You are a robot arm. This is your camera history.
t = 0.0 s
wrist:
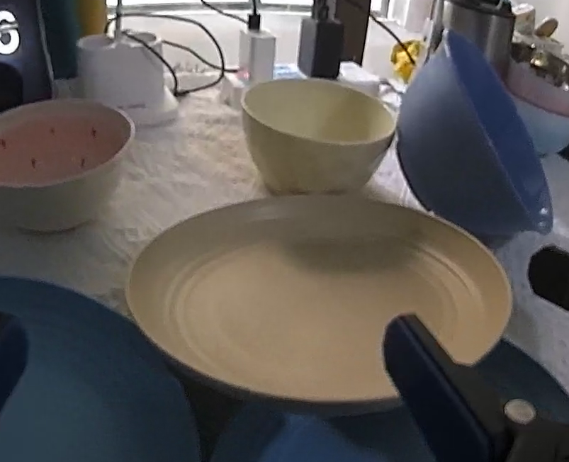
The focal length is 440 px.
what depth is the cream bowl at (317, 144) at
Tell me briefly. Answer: The cream bowl at (317, 144) sits about 0.271 m away.
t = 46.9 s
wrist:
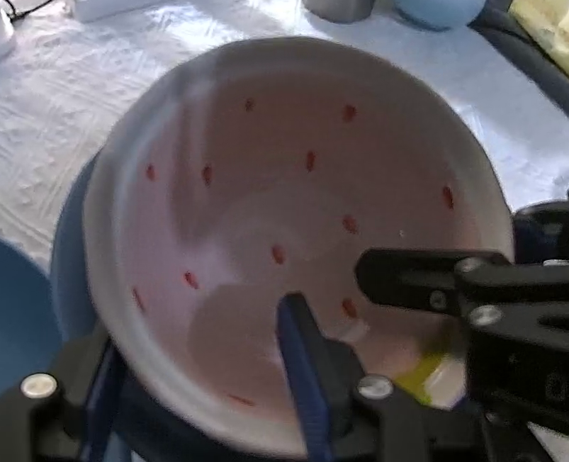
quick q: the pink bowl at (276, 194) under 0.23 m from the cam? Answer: yes
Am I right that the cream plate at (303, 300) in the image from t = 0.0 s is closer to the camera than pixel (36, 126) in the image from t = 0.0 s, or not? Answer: yes
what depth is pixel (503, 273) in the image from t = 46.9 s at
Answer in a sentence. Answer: Pixel (503, 273) in the image from t = 46.9 s sits about 0.089 m away.
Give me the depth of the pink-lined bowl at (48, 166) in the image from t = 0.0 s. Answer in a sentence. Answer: The camera is 0.295 m from the pink-lined bowl at (48, 166) in the image from t = 0.0 s.
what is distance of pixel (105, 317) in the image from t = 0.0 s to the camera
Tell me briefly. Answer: Its depth is about 0.191 m.
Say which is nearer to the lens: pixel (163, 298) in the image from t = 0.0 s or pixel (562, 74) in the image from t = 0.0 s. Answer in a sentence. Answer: The closer one is pixel (163, 298) in the image from t = 0.0 s.
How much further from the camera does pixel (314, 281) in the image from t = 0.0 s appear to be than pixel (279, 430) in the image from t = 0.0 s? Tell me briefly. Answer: Looks like 0.076 m.
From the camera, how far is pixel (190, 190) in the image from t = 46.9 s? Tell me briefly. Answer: The depth is 0.141 m.
